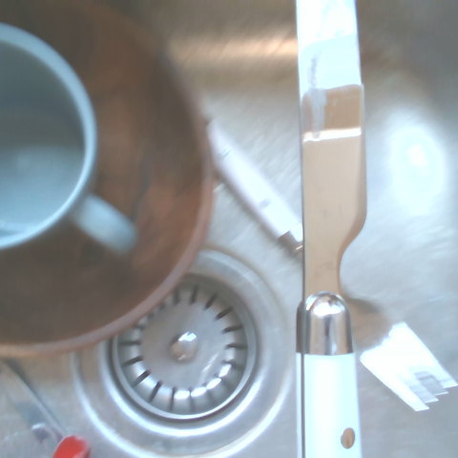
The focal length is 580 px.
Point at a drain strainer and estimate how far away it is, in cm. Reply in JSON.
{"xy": [184, 348], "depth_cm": 32.0}
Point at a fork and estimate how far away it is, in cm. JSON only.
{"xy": [408, 366], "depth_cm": 31.9}
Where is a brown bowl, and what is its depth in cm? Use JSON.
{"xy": [152, 143], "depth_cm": 31.6}
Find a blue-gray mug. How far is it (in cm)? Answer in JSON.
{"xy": [18, 182], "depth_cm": 30.3}
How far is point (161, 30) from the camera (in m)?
0.333
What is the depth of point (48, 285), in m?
0.306
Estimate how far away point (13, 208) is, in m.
0.299
